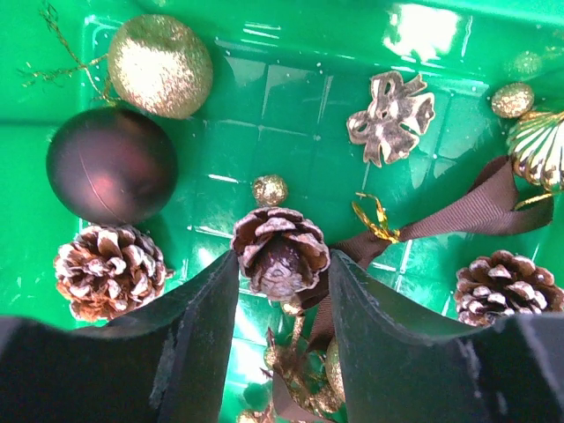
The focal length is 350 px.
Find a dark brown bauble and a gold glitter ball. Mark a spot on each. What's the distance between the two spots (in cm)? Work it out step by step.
Dark brown bauble: at (112, 162), depth ≈ 12.0 cm
Gold glitter ball: at (159, 63), depth ≈ 11.6 cm
Gap in the image plane ≈ 3.7 cm
Depth gap = 12.0 - 11.6 = 0.4 cm
Distance = √(gap in the image plane² + depth gap²) = √(3.7² + 0.4²) = 3.7 cm
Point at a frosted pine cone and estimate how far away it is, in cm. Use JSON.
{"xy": [110, 272], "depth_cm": 13.7}
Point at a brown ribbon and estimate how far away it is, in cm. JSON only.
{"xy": [485, 211], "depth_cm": 13.8}
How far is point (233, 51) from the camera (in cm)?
14.6
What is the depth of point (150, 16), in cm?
12.1
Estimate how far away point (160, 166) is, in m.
0.13
